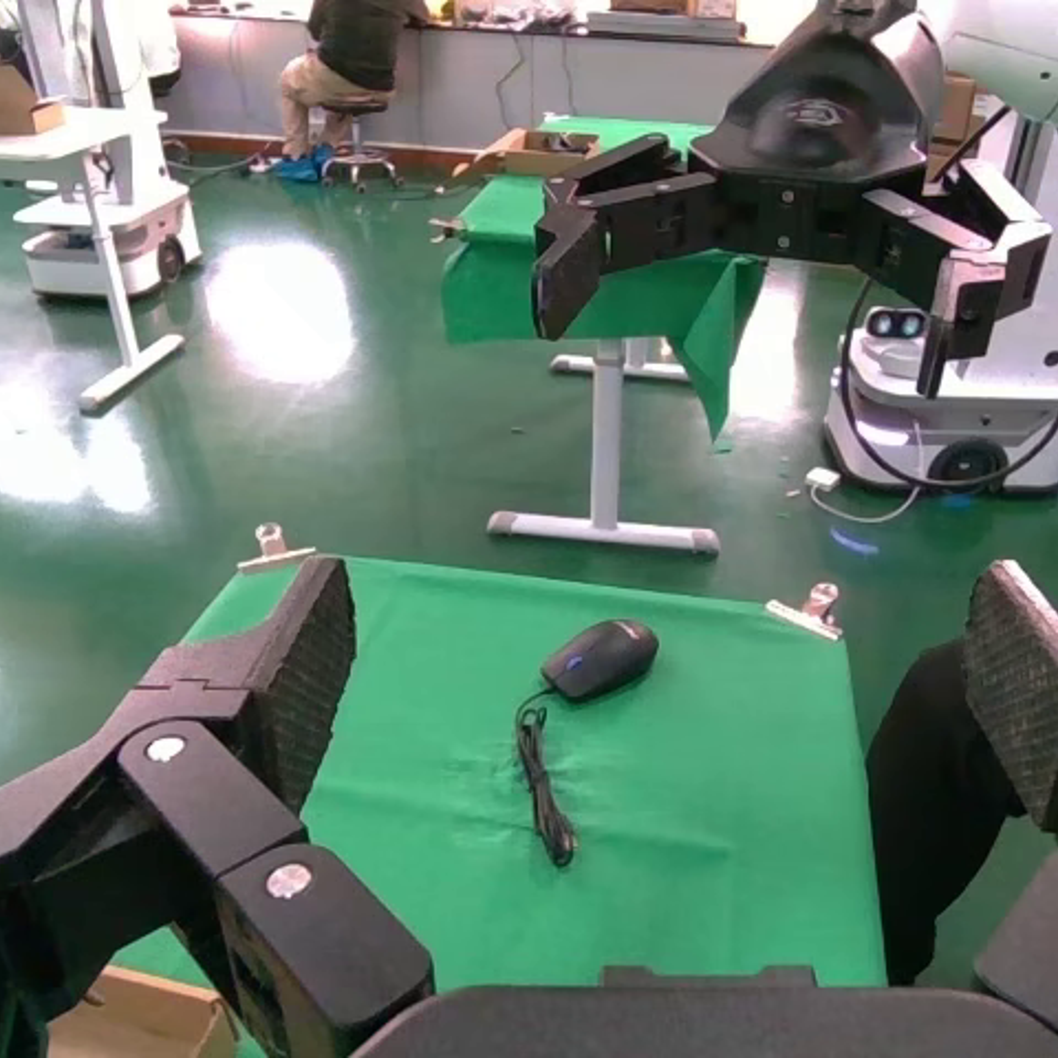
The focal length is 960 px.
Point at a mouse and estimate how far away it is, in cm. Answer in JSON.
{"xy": [602, 660], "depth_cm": 82.0}
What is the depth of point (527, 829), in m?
0.706
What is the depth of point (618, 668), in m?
0.821
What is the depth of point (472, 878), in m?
0.667
